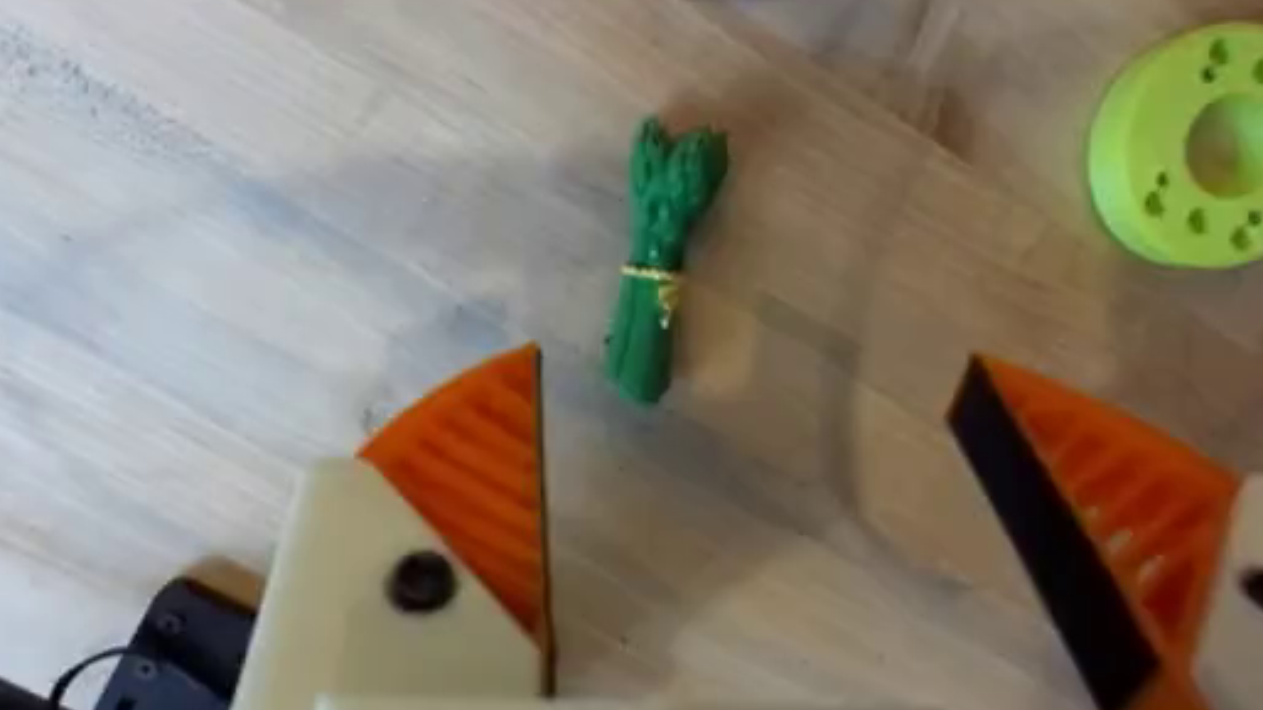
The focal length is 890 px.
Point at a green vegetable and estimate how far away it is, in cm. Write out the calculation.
Pixel: (659, 259)
Edges: (638, 400), (683, 134)
Apparent size = sqrt((683 - 638)^2 + (400 - 134)^2) = 270 px
True size ≈ 10.0 cm
Distance from the camera = focal length * true size / apparent size = 890 * 10.0 / 270 = 33.0 cm
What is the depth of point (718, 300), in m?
0.35
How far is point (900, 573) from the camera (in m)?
0.36
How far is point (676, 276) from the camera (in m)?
0.34
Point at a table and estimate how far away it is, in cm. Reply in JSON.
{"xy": [74, 244], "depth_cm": 33.3}
